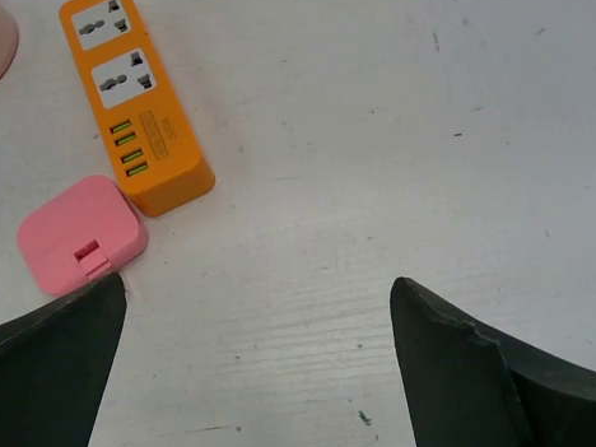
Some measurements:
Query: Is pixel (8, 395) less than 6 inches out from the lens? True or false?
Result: true
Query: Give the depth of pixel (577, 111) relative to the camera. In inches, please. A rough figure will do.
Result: Its depth is about 12 inches.
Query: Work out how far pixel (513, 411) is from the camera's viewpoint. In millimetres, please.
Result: 74 millimetres, roughly.
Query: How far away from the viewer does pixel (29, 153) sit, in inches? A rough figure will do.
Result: About 13 inches.
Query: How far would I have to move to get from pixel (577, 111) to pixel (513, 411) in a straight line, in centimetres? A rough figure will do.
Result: It comes to 27 centimetres.
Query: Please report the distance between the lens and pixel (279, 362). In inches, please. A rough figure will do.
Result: Depth: 10 inches.
